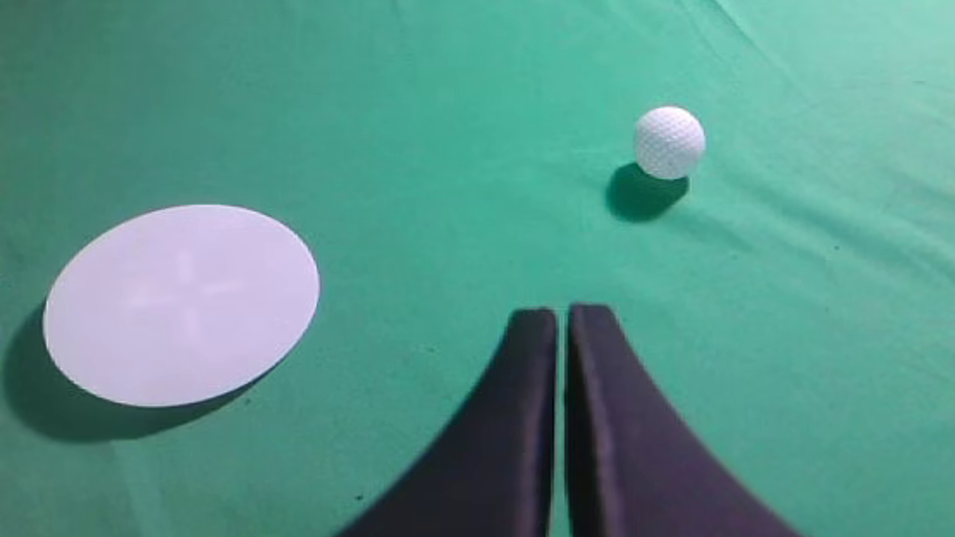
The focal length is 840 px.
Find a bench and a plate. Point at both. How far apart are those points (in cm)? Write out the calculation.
Bench: pixel (861, 23), depth ≈ 59.6 cm
Plate: pixel (179, 300), depth ≈ 40.0 cm
Difference across the image ≈ 42.3 cm
Depth difference = 59.6 - 40.0 = 19.6 cm
Total distance = √(difference across the image² + depth difference²) = √(42.3² + 19.6²) = 46.6 cm
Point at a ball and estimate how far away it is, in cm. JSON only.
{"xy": [671, 141], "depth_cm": 44.2}
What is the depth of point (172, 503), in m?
0.33
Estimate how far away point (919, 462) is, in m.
0.34
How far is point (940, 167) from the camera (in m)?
0.48
